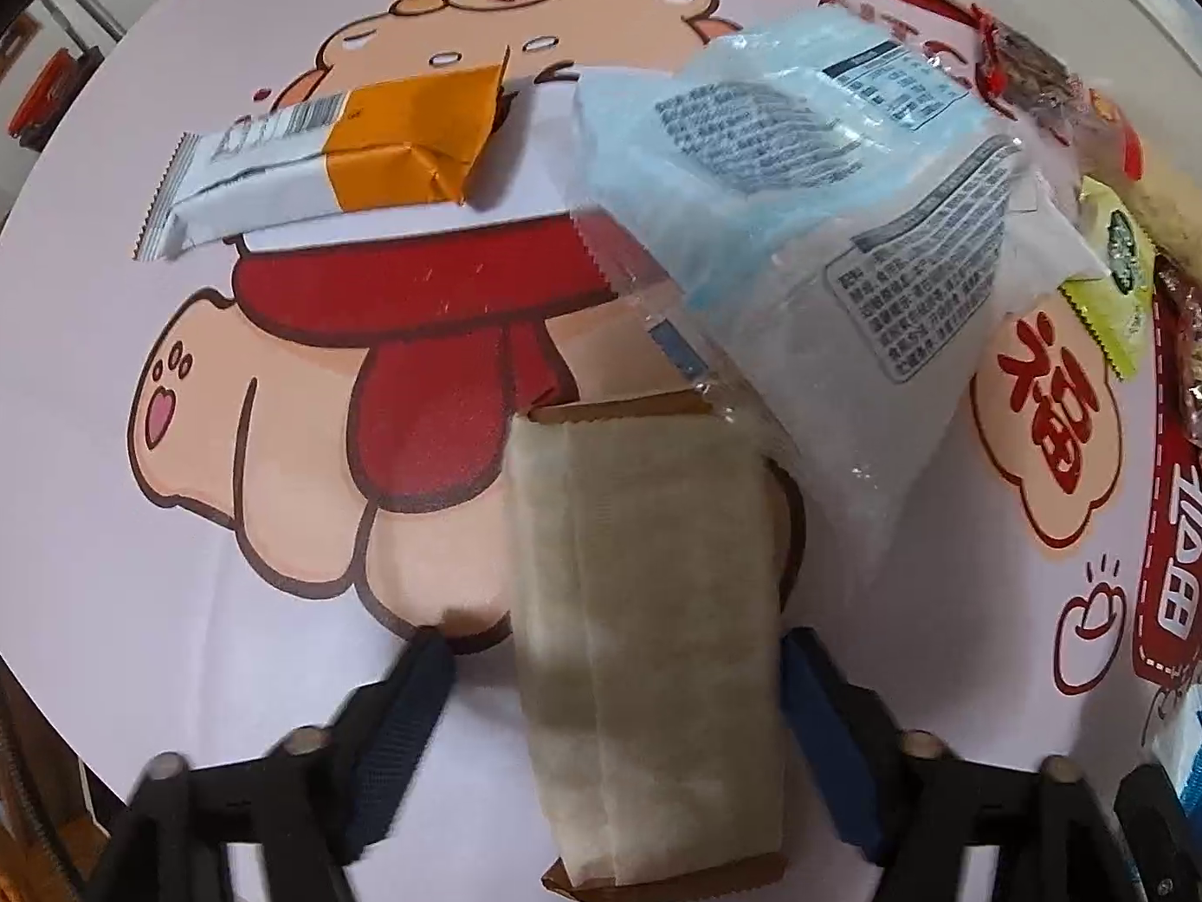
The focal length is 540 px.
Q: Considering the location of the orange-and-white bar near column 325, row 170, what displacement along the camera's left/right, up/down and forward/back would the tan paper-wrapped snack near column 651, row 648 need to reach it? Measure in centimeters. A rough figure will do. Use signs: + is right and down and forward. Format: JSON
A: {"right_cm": -8, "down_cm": -12, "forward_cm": 0}
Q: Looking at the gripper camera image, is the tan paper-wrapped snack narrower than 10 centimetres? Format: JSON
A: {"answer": true}
